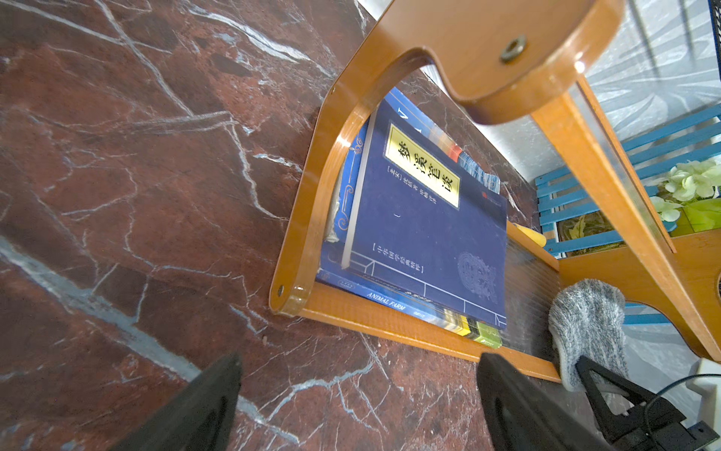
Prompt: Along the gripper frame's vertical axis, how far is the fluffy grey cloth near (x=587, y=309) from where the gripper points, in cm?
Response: down by 16.2cm

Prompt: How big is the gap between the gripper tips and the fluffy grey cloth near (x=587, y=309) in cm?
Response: 40.0cm

